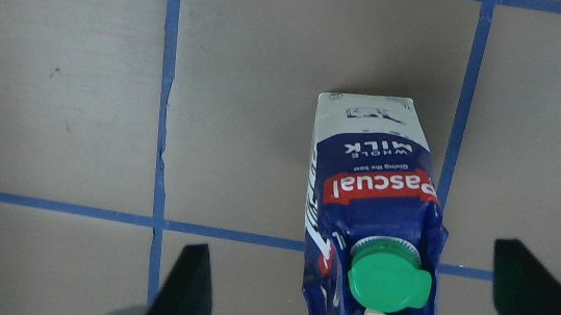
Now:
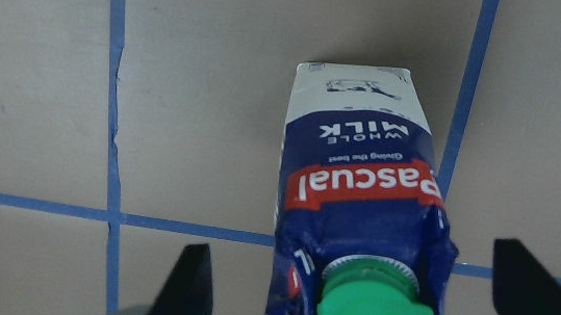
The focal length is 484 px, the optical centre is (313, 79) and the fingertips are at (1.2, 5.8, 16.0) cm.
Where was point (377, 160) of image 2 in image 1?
[389, 169]
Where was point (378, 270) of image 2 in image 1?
[391, 247]
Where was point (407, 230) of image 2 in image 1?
[412, 218]
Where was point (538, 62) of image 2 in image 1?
[520, 94]
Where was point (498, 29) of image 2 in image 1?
[485, 67]
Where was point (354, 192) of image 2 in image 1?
[373, 192]
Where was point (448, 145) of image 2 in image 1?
[445, 161]
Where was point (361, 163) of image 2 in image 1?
[378, 172]
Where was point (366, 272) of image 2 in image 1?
[383, 248]
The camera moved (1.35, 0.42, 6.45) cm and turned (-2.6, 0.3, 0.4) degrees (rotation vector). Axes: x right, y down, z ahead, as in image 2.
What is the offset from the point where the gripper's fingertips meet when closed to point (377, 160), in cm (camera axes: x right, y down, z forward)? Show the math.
In image 1: (389, 169)
Lens distortion: small
Corrected for the turn = (389, 169) rotated by (2.6, -0.3, -0.4) degrees = (386, 146)
Shift in y = 146 - 160 = -14 px
Pixels from centre = 146 - 79 = 67 px
Depth = (focal length * move down - pixels from centre * move ahead) / shift = (484 * 0.42 - 67 * 6.45) / (-14) = (203.28 - 432.15) / (-14) = -228.87 / (-14) = 16.3 cm
Right of the camera = (x - centre x) * depth / focal length = (377 - 313) * 16.3 / 484 = 2.2 cm
Down from the camera = (y - centre y) * depth / focal length = (160 - 79) * 16.3 / 484 = 2.7 cm
From the fingertips = (right, down, depth) - fingertips = (2.2, 2.7, 16.3) - (1.2, 5.8, 16.0) = (1.0, -3.1, 0.3) cm
Between the fingers? no
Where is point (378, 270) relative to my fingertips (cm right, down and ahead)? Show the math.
In image 1: (391, 247)
Lens distortion: small
Corrected for the turn = (391, 247) rotated by (2.6, -0.3, -0.4) degrees = (388, 222)
Shift in y = 222 - 270 = -48 px
Pixels from centre = 222 - 79 = 143 px
Depth = (focal length * move down - pixels from centre * move ahead) / shift = (484 * 0.42 - 143 * 6.45) / (-48) = (203.28 - 922.35) / (-48) = -719.07 / (-48) = 15.0 cm
Right of the camera = (x - centre x) * depth / focal length = (378 - 313) * 15.0 / 484 = 2.0 cm
Down from the camera = (y - centre y) * depth / focal length = (270 - 79) * 15.0 / 484 = 5.9 cm
From the fingertips = (right, down, depth) - fingertips = (2.0, 5.9, 15.0) - (1.2, 5.8, 16.0) = (0.8, 0.1, -1.0) cm
Between the fingers? yes
